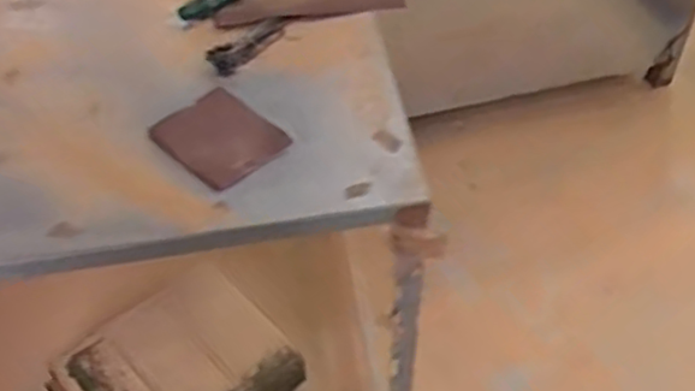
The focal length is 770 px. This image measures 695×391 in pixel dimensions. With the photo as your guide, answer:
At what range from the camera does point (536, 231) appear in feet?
6.561

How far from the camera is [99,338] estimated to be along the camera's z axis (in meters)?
1.648

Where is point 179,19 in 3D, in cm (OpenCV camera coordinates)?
(-23.5, -24.9, 110.0)

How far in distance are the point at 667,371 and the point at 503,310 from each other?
39.5 cm

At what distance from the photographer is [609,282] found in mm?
1921

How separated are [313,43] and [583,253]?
1182 millimetres

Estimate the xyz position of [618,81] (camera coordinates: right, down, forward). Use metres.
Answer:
(0.828, -0.348, 2.274)

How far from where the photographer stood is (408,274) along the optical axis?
969 millimetres

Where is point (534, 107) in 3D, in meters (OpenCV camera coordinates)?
(0.533, -0.250, 2.145)

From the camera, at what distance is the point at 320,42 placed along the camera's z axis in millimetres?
1062

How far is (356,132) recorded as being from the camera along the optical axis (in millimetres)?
942

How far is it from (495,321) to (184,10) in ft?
3.511

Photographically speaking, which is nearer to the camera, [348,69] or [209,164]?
[209,164]

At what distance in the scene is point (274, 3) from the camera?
112.2cm

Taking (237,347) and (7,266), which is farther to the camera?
(237,347)

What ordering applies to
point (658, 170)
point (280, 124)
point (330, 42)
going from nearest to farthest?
point (280, 124) → point (330, 42) → point (658, 170)

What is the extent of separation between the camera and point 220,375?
68.22 inches

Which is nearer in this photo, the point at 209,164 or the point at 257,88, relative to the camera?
the point at 209,164

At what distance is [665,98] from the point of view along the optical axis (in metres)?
2.265

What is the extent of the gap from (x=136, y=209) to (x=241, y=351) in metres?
0.903

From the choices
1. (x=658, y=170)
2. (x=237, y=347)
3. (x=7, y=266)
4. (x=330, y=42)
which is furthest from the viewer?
(x=658, y=170)

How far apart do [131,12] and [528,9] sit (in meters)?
1.117

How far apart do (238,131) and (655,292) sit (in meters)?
1.342
